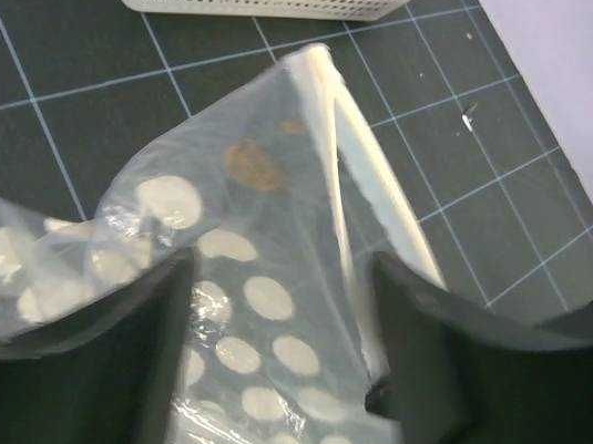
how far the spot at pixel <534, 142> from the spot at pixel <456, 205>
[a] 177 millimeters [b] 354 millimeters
a

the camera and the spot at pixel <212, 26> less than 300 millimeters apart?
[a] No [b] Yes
a

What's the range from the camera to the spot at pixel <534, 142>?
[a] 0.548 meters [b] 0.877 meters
a

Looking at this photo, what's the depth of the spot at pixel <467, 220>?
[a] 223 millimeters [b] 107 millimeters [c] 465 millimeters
c

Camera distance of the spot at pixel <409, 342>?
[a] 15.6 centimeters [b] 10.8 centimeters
b

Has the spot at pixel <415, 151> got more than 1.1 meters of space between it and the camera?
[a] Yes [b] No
b

